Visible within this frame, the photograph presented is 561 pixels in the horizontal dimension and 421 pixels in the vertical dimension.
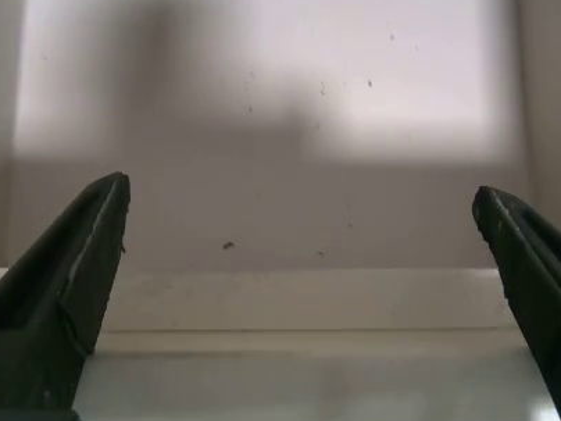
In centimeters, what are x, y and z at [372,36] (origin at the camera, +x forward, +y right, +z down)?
(27.3, 5.5, -10.5)

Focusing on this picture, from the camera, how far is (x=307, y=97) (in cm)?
26.7

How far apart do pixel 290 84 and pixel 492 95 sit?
122 mm

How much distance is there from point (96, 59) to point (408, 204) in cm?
20.1

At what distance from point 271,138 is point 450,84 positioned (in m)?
0.11

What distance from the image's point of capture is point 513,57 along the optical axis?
0.906 feet

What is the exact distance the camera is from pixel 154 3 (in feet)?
0.87

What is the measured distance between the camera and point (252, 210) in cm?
26.0

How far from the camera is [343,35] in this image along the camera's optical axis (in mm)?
272

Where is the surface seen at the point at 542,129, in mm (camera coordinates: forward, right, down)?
(262, 151, -46)

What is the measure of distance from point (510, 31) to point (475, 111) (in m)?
0.06

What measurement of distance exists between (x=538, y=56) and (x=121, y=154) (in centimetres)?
24.8

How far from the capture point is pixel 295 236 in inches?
10.22

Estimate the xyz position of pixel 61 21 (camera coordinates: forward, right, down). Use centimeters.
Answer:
(26.4, -12.9, -11.2)

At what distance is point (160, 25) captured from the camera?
264 millimetres

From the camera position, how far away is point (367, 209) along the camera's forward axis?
26.3 centimetres

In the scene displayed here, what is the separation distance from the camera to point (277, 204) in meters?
0.26

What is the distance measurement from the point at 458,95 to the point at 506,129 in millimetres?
35
